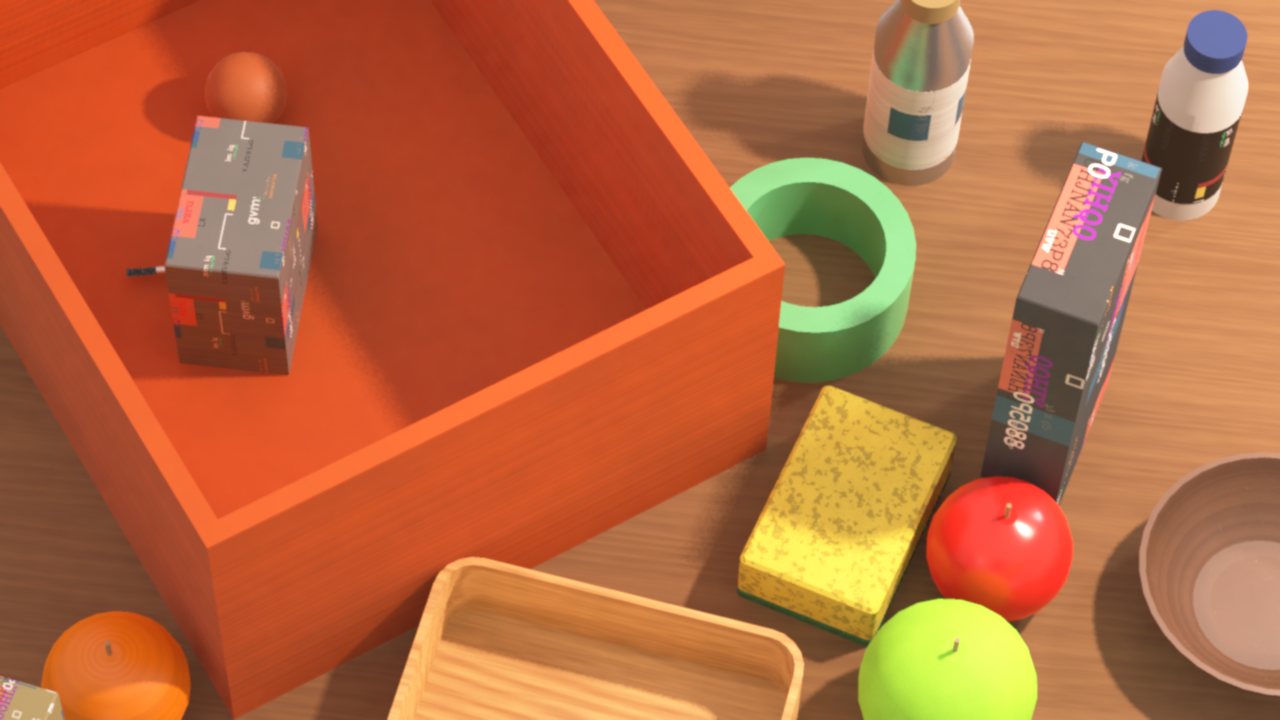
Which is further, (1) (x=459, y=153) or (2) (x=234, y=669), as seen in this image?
(1) (x=459, y=153)

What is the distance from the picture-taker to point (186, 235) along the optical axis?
1.817 metres

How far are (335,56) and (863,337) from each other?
336mm

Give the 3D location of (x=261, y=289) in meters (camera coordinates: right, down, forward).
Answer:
(-0.185, -0.034, 1.816)

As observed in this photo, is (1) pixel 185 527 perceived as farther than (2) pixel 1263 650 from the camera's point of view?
No

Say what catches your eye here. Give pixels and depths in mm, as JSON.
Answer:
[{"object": "ball", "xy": [246, 89], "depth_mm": 1928}, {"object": "box", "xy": [1069, 320], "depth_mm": 1693}]

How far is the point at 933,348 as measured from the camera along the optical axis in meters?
1.904

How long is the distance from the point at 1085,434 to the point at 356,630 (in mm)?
379

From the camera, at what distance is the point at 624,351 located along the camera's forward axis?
170.7 cm

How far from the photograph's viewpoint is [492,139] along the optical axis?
77.27 inches

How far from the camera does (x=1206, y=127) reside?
1.878 meters

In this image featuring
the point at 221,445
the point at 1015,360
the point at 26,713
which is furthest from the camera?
the point at 221,445

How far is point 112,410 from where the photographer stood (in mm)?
1705

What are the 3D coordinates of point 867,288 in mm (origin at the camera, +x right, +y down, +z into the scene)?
(114, -36, 1865)

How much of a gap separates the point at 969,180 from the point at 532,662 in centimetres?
36.6

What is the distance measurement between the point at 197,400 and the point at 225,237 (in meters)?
0.101

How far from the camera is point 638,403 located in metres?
1.755

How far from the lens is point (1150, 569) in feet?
5.922
